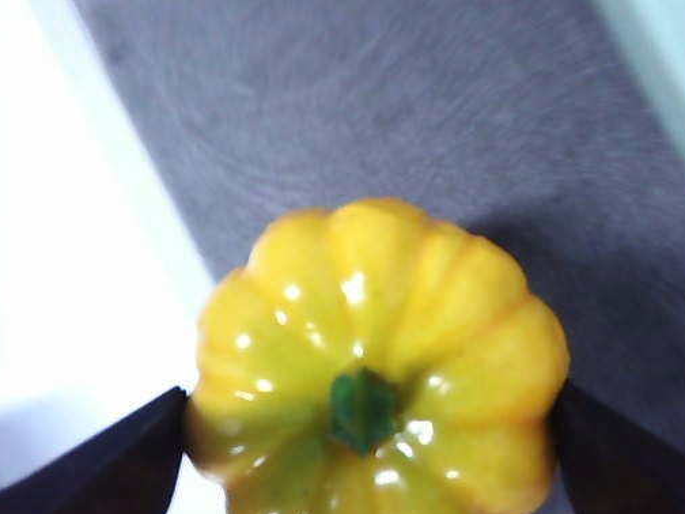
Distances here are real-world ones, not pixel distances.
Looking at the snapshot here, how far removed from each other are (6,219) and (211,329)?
0.18 m

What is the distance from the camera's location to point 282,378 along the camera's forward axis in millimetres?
105

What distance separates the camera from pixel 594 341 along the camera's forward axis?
0.19 m

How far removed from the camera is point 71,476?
8.8 centimetres

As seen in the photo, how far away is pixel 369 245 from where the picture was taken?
10.7 cm

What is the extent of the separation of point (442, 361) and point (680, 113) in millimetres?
90

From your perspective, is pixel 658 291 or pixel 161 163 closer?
pixel 658 291

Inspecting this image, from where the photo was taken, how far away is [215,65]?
8.82 inches

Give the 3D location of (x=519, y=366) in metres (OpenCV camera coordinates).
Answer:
(0.030, 0.018, 0.102)

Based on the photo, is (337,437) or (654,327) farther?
(654,327)

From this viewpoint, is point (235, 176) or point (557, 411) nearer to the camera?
point (557, 411)

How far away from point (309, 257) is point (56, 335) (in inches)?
6.75

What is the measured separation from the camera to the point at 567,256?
0.638 ft

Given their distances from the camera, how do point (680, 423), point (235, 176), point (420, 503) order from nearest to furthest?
point (420, 503) → point (680, 423) → point (235, 176)

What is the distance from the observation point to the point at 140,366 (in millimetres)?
233

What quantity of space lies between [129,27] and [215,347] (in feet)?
0.55

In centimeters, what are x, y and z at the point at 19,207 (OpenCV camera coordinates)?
(-12.5, -1.9, 24.6)

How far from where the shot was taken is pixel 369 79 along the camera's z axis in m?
0.21

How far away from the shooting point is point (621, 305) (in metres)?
0.19

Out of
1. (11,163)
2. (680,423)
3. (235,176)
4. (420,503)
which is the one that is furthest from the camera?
(11,163)

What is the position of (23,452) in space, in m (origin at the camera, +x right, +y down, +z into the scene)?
(-0.125, 0.077, 0.247)

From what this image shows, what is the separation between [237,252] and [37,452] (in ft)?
0.38

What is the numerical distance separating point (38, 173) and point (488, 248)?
0.20 meters
